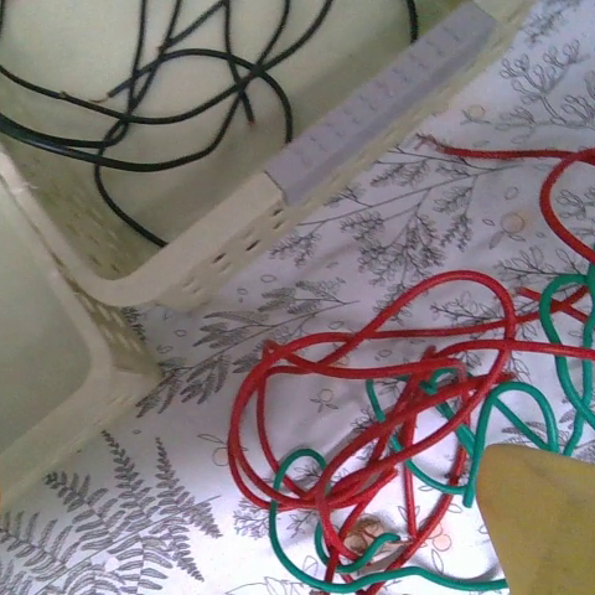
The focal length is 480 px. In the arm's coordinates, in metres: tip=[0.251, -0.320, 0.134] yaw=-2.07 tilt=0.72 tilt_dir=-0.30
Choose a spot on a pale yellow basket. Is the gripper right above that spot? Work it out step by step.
Pale yellow basket: pixel (223, 207)
Spot straight below the gripper: (280, 445)
Offset right in the image: about -0.007 m
Offset up in the image: about 0.071 m
Image right, in the arm's axes = (cos(yaw), sin(yaw)) = (cos(-2.07), sin(-2.07)) = (-0.479, -0.878)
Image up, in the arm's axes = (-sin(yaw), cos(yaw)) = (0.878, -0.479)
Move = offset right * image right + offset up * image up = -0.007 * (-0.479, -0.878) + 0.071 * (0.878, -0.479) = (0.066, -0.028) m
New position = tip + move = (0.251, -0.320) + (0.066, -0.028) = (0.317, -0.348) m
Length of the move = sqrt(0.066^2 + (-0.028)^2) = 0.072 m
Lined up (within 0.02 m)? 0.072 >= 0.02, so no
